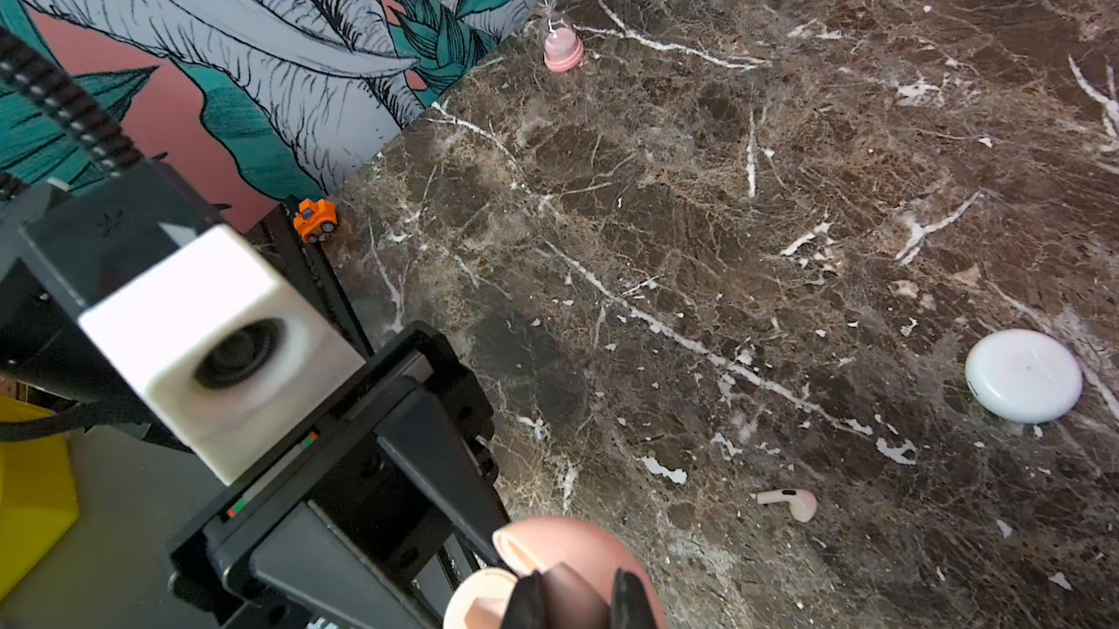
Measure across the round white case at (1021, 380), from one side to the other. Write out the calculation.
Physical size ≈ 5.0 cm
Opposite edges: (1003, 418), (1044, 334)
Size in the image = √((1044 − 1003)² + (418 − 334)²) = 93 px
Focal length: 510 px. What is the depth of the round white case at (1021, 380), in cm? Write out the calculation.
Depth = focal length × physical size ÷ size in the image = 510 × 5.0 ÷ 93 = 27.4 cm
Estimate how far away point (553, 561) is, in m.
0.114
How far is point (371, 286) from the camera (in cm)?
50.5
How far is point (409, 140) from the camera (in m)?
0.582
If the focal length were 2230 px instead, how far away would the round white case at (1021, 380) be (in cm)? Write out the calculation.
Depth = focal length × physical size ÷ size in the image = 2230 × 5.0 ÷ 93 = 119.9 cm
